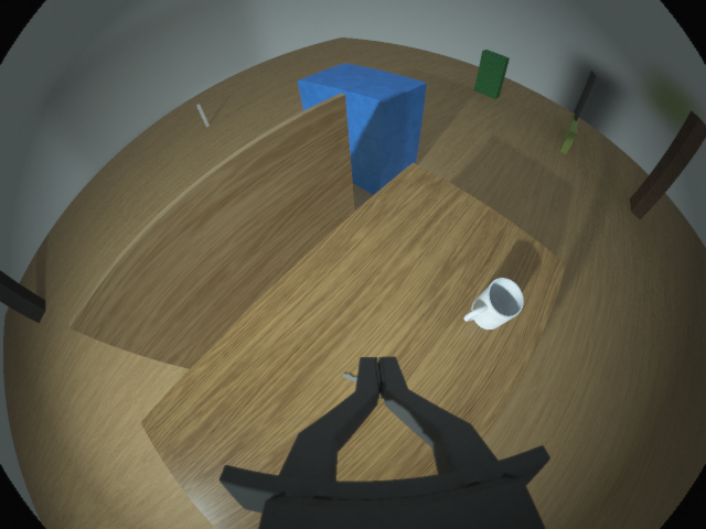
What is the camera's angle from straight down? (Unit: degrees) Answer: 29°
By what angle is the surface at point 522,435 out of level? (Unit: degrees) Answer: 0°
